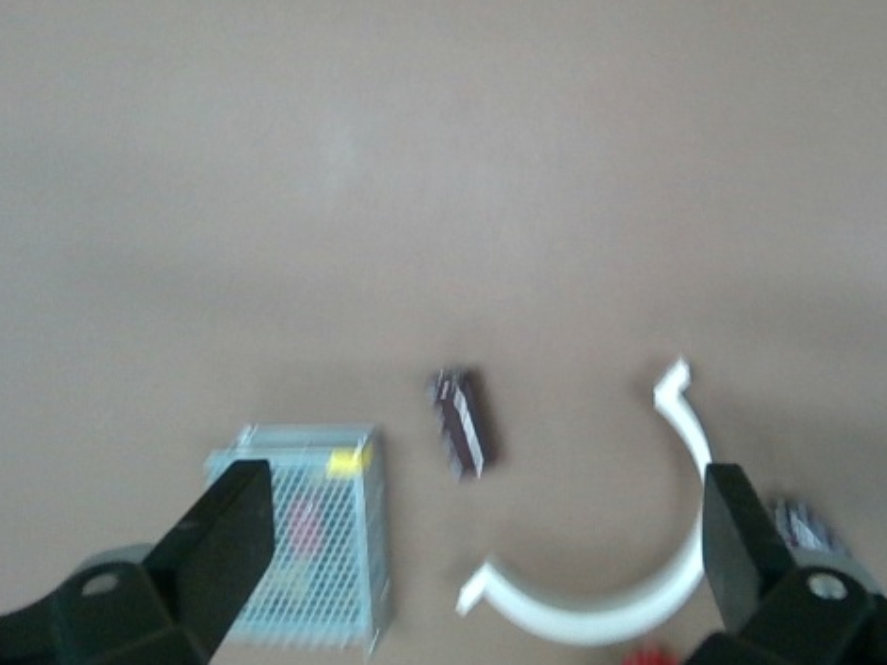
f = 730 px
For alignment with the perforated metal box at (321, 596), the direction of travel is left.
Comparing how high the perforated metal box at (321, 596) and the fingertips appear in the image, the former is lower.
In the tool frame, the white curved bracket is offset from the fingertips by 3 inches to the right, 7 inches down and 10 inches forward.
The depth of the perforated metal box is 17 inches.
